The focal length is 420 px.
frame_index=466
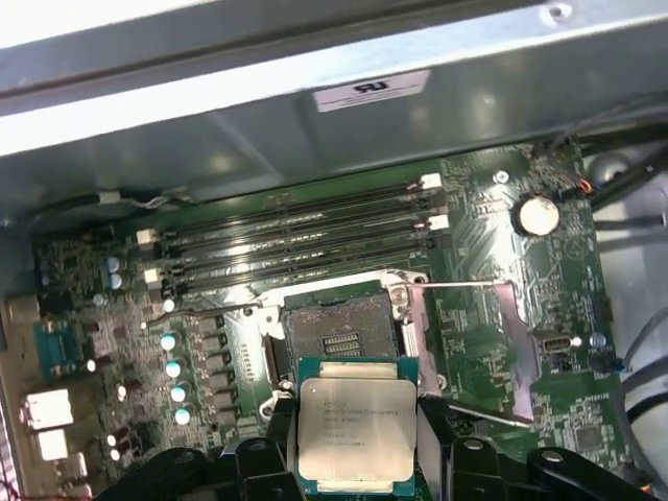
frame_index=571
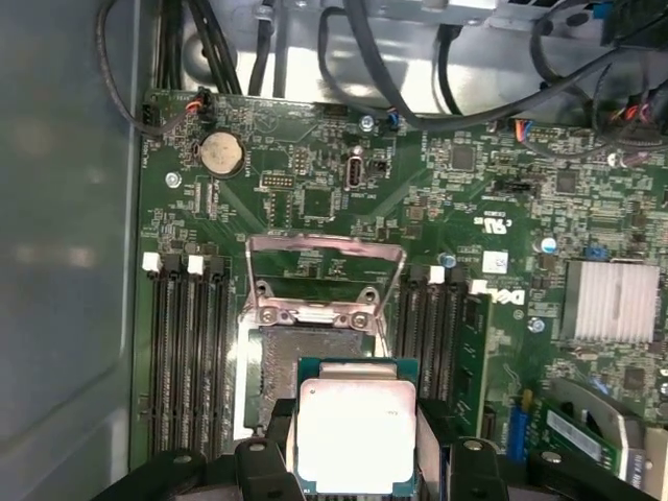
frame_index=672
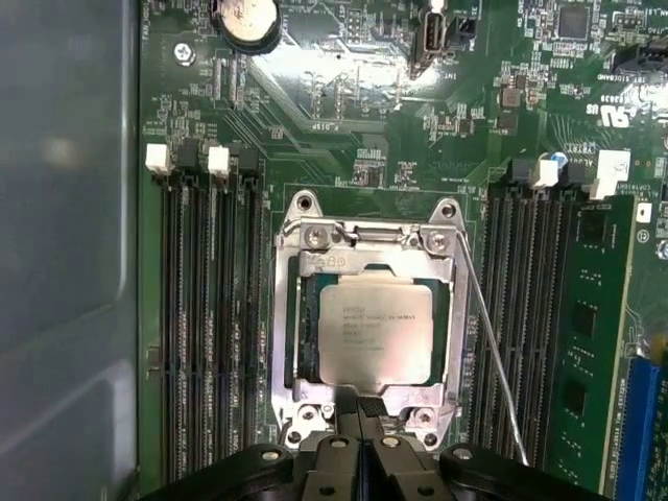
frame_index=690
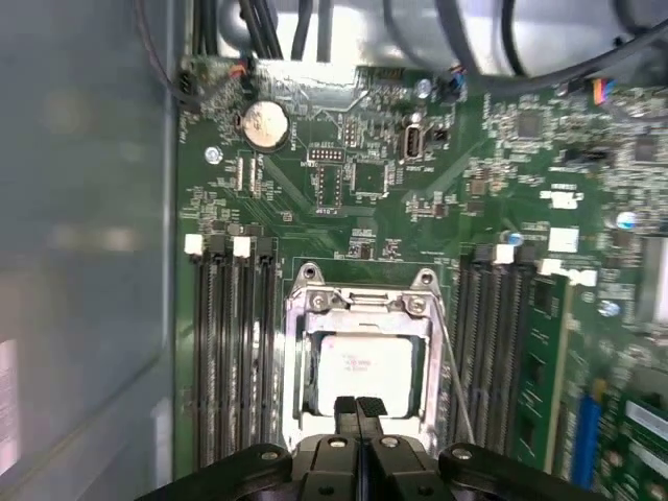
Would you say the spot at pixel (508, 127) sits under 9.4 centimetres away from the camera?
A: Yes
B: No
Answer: B
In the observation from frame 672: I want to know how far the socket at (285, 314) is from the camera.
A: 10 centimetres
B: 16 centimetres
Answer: B
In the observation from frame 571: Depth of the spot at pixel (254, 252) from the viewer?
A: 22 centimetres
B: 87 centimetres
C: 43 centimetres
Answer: A
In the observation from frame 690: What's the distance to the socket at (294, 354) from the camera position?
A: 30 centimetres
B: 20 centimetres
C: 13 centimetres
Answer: B
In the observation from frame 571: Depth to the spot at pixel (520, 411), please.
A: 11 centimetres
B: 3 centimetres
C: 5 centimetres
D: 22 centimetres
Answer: D
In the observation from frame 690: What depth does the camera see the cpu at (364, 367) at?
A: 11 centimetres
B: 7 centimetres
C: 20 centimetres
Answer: C
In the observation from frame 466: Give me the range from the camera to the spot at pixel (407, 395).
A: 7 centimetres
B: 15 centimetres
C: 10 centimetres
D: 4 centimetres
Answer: B
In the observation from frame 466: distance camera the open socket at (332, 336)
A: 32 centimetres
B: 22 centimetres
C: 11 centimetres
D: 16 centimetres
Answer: B
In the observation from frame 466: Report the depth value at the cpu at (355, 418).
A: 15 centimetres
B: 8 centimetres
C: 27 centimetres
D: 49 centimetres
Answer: A
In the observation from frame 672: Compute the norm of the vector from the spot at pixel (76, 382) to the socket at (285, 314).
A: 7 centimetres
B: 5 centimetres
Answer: A
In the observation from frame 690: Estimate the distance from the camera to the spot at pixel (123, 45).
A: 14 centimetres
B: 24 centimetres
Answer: A
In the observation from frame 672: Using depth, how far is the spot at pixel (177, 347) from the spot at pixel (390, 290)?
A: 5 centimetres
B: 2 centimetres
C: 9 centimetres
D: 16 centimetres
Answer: C
